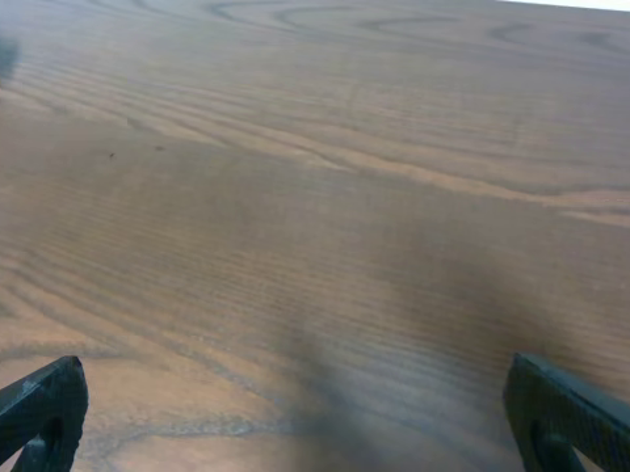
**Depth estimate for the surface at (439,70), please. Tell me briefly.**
It's about 410 millimeters away.

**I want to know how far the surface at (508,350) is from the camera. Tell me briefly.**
Somewhere near 230 millimeters.

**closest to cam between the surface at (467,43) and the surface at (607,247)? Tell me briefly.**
I'd say the surface at (607,247).

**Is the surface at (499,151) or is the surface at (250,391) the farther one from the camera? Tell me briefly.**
Farther: the surface at (499,151)

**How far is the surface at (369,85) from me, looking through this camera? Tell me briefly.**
The surface at (369,85) sits about 393 millimeters away.

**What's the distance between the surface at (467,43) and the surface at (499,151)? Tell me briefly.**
About 170 millimeters apart.

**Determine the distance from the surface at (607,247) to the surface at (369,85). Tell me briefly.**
Around 230 millimeters.

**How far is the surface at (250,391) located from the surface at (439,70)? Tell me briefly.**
Estimated: 342 millimeters.

